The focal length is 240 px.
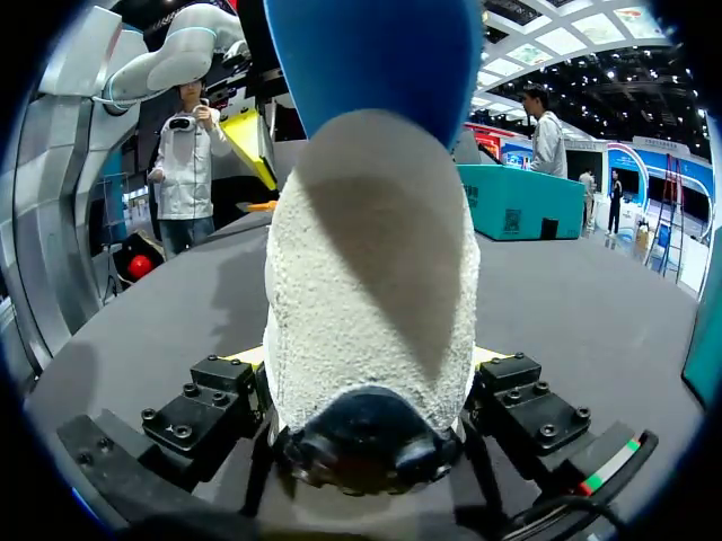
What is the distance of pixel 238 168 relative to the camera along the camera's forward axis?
2.30 m

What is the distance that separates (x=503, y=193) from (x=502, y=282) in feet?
0.69

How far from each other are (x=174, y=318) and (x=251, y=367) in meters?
0.18

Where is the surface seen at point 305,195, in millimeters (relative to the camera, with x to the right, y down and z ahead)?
(-14, -16, 56)

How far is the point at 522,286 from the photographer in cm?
23.0

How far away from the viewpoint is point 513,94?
14.904ft

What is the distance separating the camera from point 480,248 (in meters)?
0.36

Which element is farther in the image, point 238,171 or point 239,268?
point 238,171

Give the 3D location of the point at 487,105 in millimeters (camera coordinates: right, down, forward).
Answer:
(3535, -4407, 5056)

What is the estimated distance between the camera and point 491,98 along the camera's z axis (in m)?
4.92

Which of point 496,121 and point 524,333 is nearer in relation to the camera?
point 524,333

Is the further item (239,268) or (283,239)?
(239,268)

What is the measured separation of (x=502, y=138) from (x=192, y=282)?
750.9cm

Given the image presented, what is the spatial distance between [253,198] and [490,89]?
22.078ft

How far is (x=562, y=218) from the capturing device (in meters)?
0.39

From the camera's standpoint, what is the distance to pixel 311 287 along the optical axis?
5.4cm

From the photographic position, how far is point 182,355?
13.4 cm

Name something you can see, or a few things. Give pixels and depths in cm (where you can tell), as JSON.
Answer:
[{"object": "pebbled sole", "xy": [372, 283], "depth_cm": 5.4}, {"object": "blue insole", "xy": [372, 58]}]
